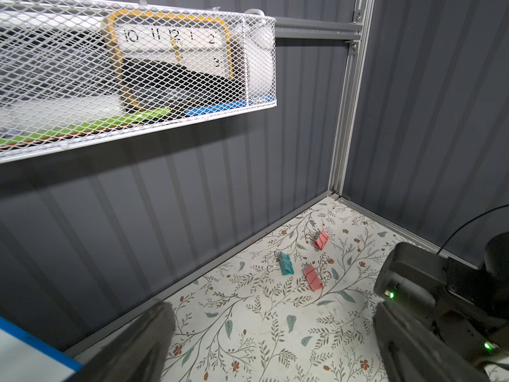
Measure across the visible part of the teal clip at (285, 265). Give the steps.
Physical size: about 5.0 cm
Endpoints: (282, 252), (288, 274)
Size in the image = sqrt((288 - 282)^2 + (274 - 252)^2) = 23 px
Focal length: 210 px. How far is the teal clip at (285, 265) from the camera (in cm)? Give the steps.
Distance from the camera = focal length * physical size / size in the image = 210 * 5.0 / 23 = 45.7 cm
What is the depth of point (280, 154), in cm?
57.6
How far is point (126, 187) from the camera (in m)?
0.36
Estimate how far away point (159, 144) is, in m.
0.37
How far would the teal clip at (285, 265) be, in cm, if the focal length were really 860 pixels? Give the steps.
Distance from the camera = focal length * physical size / size in the image = 860 * 5.0 / 23 = 187.0 cm
